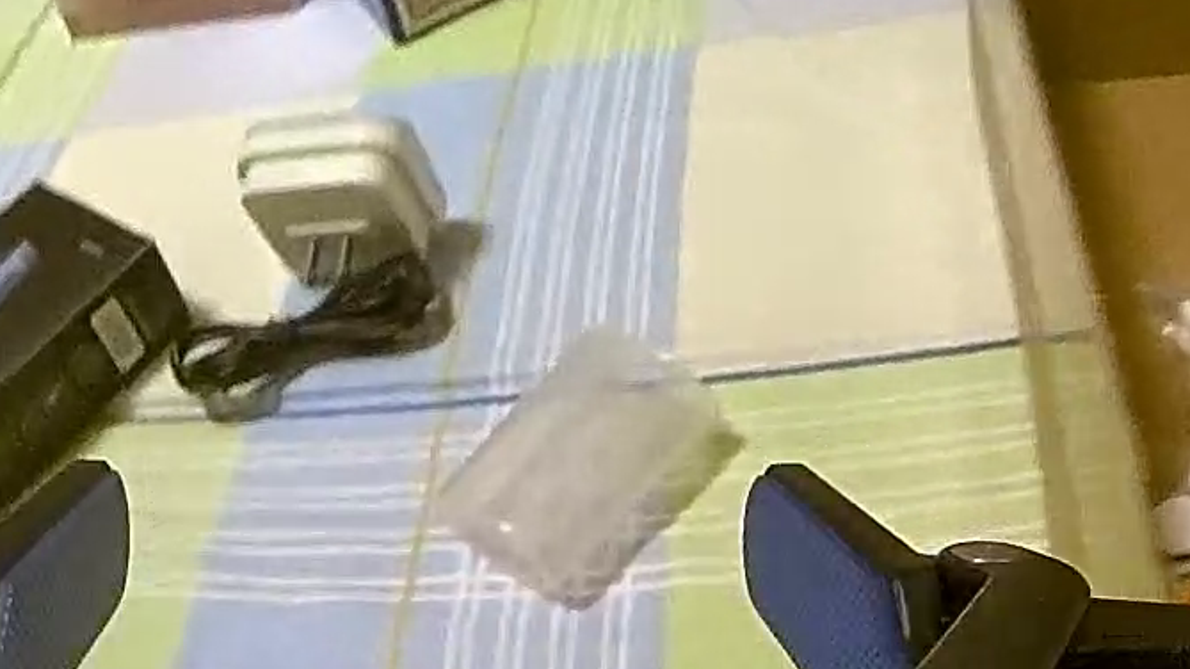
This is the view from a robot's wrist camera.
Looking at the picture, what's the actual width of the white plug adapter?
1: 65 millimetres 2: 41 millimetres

1

